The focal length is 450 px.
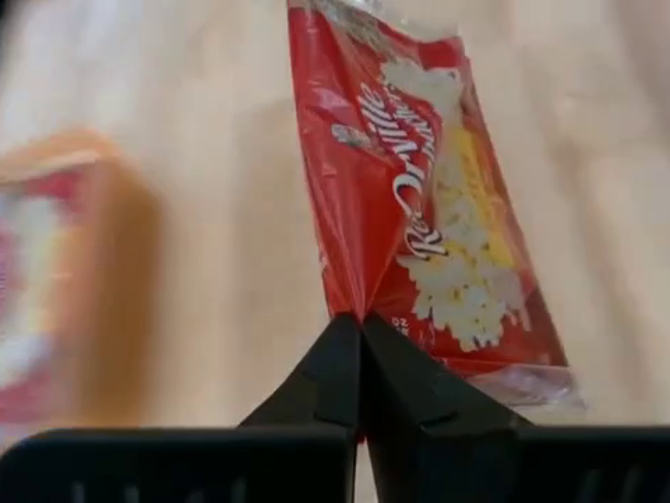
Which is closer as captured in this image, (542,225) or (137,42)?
(542,225)

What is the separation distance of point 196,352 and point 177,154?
147mm

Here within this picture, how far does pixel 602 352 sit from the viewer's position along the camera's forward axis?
0.620ft

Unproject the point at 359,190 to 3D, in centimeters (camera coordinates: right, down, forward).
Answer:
(0.6, -1.5, 11.6)

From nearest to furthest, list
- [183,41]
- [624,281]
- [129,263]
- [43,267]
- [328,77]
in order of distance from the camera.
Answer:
[328,77] < [624,281] < [43,267] < [129,263] < [183,41]

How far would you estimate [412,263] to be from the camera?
0.121m

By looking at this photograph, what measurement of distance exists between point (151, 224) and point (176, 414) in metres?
0.127

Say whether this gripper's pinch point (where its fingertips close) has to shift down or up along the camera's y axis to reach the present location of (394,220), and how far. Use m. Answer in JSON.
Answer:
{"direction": "up", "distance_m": 0.028}

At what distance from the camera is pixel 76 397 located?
0.716 ft

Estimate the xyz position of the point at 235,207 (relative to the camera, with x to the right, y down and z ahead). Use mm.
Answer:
(-63, -28, 285)

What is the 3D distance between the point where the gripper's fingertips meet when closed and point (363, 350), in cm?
2.4

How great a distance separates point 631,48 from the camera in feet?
0.767

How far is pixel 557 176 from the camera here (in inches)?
8.75

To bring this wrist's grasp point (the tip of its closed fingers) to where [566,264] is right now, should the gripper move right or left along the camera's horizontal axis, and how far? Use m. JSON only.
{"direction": "right", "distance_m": 0.097}

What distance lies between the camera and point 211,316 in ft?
0.855

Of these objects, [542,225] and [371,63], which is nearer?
[371,63]

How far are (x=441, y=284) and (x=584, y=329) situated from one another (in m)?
0.107

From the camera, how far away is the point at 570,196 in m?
0.217

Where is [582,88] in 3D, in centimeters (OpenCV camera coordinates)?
(12.7, -8.4, 23.5)

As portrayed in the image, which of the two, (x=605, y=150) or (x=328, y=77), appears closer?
(x=328, y=77)

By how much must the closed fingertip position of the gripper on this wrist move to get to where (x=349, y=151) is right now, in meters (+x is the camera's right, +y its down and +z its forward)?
(-0.003, -0.047, 0.010)

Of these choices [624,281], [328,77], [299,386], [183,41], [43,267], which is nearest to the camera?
[299,386]

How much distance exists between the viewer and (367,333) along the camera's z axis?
0.090 meters

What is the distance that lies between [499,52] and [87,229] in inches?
9.87

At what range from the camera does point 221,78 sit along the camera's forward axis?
33.2 cm

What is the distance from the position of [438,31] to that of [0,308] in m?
0.295

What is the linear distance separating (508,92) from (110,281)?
0.245 meters
